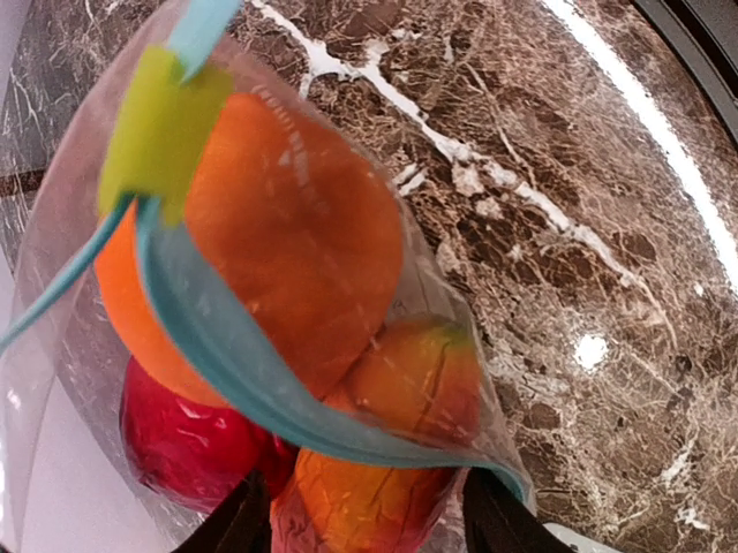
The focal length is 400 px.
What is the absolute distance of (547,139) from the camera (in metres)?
0.13

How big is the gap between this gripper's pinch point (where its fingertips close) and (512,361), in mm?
93

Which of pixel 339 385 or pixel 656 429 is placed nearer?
pixel 339 385

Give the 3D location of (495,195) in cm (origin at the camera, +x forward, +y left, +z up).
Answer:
(14.3, -5.2, 3.2)

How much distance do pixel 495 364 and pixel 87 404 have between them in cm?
51.9

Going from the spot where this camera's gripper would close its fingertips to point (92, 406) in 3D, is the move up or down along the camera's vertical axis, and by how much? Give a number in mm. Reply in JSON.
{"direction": "down", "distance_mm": 112}

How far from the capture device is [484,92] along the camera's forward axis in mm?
132

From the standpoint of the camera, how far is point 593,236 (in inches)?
5.11

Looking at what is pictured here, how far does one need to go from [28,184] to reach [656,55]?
56.4cm

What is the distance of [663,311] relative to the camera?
0.403ft

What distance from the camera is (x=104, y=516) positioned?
43.2 cm

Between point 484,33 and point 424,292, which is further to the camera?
point 424,292

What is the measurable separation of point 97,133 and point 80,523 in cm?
53.6

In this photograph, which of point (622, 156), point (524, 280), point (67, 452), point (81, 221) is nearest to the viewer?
point (622, 156)

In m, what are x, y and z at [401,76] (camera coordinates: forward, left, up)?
(0.144, -0.017, 0.081)

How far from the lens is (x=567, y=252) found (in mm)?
136

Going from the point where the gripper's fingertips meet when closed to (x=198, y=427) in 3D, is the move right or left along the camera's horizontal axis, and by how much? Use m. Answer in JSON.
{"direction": "left", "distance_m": 0.049}

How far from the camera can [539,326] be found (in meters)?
0.15

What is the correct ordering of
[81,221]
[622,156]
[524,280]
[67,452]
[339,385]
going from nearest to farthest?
[339,385] < [622,156] < [524,280] < [81,221] < [67,452]

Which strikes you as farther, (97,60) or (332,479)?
(97,60)

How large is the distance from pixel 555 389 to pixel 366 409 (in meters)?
0.10

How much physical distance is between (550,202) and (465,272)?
0.04 metres

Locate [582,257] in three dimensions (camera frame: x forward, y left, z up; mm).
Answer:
(134, -85, 8)

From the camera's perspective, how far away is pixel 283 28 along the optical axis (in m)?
0.16

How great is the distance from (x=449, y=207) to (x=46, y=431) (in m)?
0.64

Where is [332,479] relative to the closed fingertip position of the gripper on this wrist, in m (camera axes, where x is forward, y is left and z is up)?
(0.000, 0.009, 0.002)

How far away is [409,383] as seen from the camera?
0.308ft
